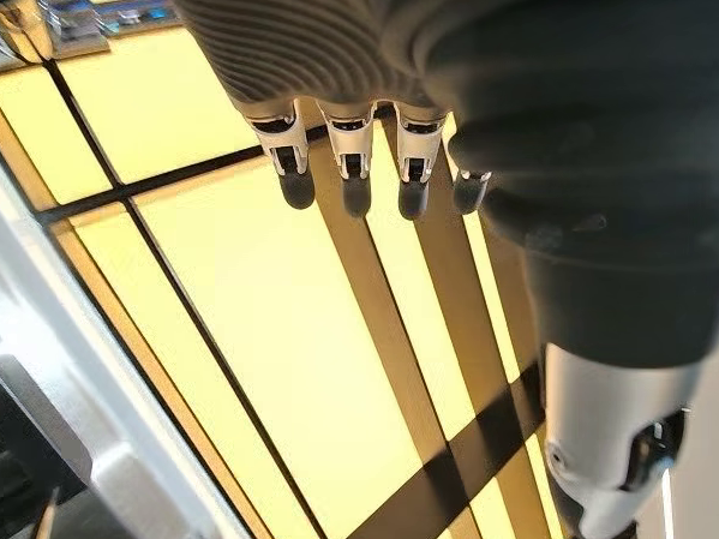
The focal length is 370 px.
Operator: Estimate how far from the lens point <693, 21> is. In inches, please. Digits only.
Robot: 1.7
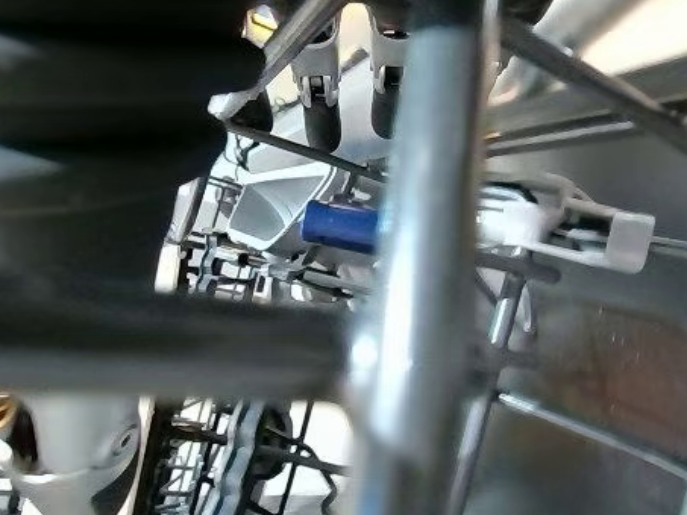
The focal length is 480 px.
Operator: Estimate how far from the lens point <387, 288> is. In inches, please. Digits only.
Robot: 1.9
